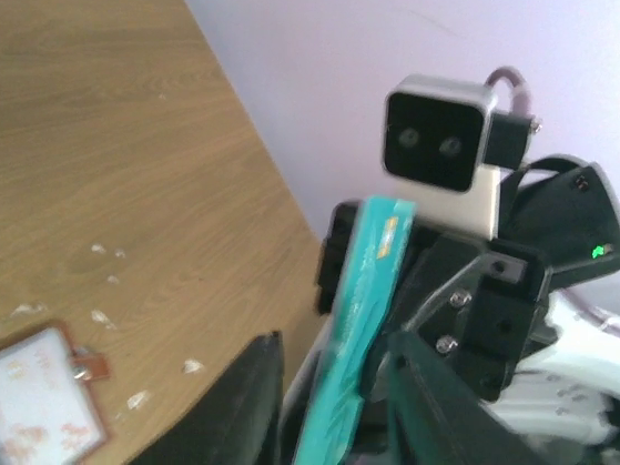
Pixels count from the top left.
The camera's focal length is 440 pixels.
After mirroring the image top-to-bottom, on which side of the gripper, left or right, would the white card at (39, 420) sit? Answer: left
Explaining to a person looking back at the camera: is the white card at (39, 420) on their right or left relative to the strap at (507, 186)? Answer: right
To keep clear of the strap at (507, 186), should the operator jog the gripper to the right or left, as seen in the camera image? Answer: left
